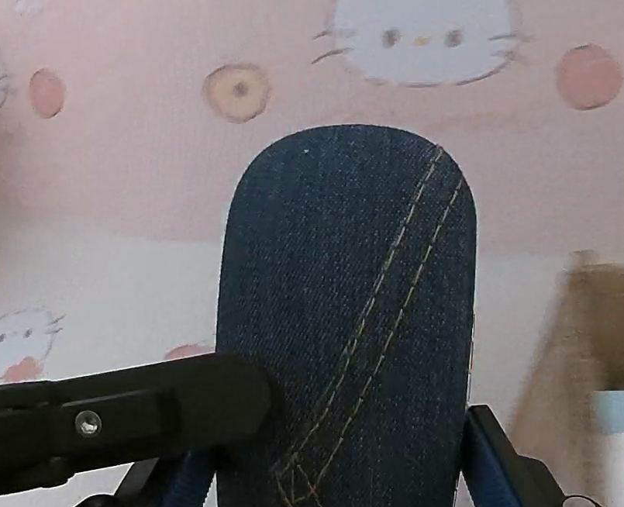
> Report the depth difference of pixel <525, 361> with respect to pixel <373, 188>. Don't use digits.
two hundred fifty-eight millimetres
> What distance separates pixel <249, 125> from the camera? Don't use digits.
four hundred sixty-nine millimetres
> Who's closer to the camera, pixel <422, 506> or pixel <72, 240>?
pixel <422, 506>
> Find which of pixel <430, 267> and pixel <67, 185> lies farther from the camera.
pixel <67, 185>
